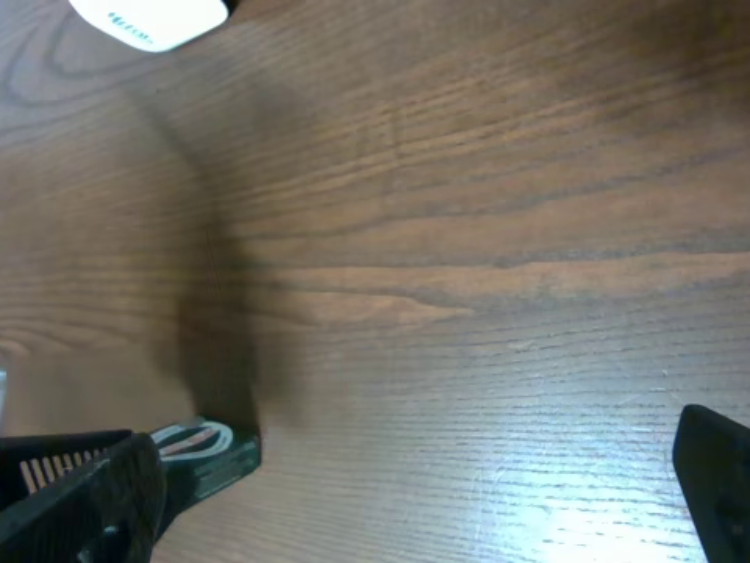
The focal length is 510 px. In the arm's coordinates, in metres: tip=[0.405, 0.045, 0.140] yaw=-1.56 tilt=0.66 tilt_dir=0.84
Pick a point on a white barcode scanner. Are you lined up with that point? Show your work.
White barcode scanner: pixel (153, 24)
Going straight down, the gripper lands at: (571, 359)
Gap right in the image ≈ -0.250 m
Gap up in the image ≈ 0.196 m
Image right, in the arm's axes = (cos(yaw), sin(yaw)) = (cos(-1.56), sin(-1.56)) = (0.011, -1.000)
Image up, in the arm's axes = (-sin(yaw), cos(yaw)) = (1.000, 0.011)
Move = gap right × image right + gap up × image up = -0.250 × (0.011, -1.000) + 0.196 × (1.000, 0.011) = (0.193, 0.252) m
Target = tip + move = (0.405, 0.045) + (0.193, 0.252) = (0.598, 0.297) m
Distance to move = √(0.193² + 0.252²) = 0.317 m
Lined up (within 0.02 m)? 0.317 ≥ 0.02, so no
